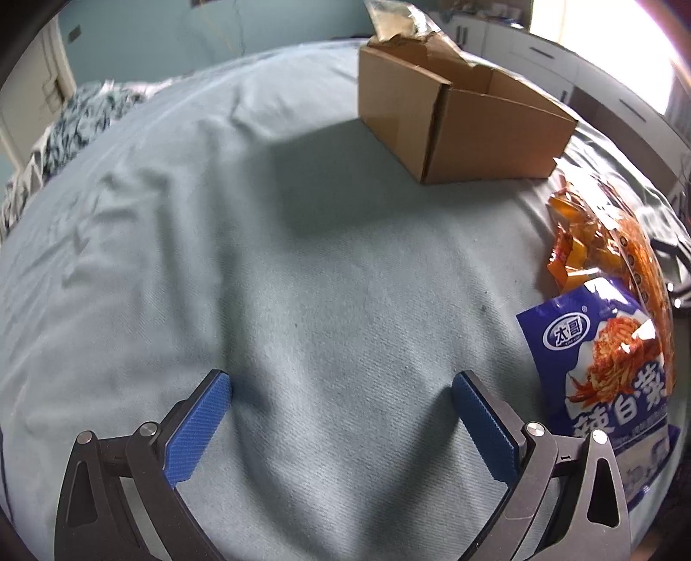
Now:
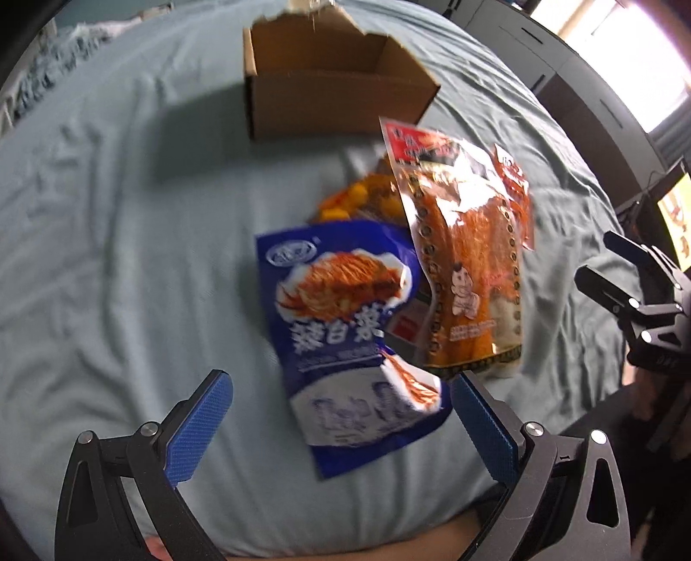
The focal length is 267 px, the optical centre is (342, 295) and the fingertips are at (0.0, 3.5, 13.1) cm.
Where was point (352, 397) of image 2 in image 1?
[632, 468]
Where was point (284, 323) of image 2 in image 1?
[570, 421]
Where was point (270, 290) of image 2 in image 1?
[557, 385]
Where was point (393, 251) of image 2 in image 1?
[636, 306]
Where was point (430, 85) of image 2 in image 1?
[570, 119]
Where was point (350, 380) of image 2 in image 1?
[635, 451]
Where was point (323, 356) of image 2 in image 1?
[616, 439]
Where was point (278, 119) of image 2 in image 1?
[459, 151]
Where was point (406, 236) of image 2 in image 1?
[627, 287]
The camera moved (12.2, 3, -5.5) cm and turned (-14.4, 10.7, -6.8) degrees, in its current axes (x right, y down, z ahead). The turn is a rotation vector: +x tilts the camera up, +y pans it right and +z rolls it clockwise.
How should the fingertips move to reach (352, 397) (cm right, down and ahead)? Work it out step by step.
Match in image 1: (632, 468)
Lens distortion: too large to triangulate
Depth by eye: about 15.3 cm
Right of the camera: about 0.6 cm
Down from the camera: about 6.2 cm
Offset = (right, down, depth) - fingertips = (0.6, 6.2, 15.3) - (0.0, 3.5, 13.1) = (0.6, 2.7, 2.2) cm
Between the fingers? no
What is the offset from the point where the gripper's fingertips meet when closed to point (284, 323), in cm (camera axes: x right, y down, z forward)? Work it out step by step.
Match in image 1: (570, 421)
Lens distortion: too large to triangulate
Depth by eye: about 16.7 cm
Right of the camera = (x - centre x) * depth / focal length = (284 - 342) * 16.7 / 267 = -3.6 cm
Down from the camera = (y - centre y) * depth / focal length = (323 - 295) * 16.7 / 267 = 1.8 cm
Offset = (right, down, depth) - fingertips = (-3.6, 1.8, 16.7) - (0.0, 3.5, 13.1) = (-3.6, -1.7, 3.6) cm
Between the fingers? no
